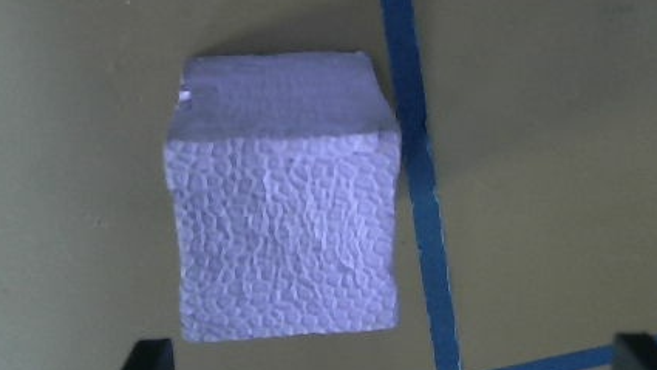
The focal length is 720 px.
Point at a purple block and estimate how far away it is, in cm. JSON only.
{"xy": [283, 200], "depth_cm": 17.7}
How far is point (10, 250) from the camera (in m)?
0.25
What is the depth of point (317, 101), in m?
0.19
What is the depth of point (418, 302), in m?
0.27
